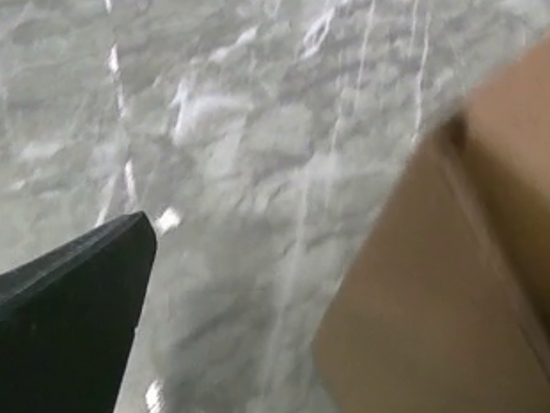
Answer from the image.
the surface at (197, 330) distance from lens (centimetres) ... 18.5
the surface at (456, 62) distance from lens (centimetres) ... 21.6
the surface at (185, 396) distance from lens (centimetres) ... 17.9
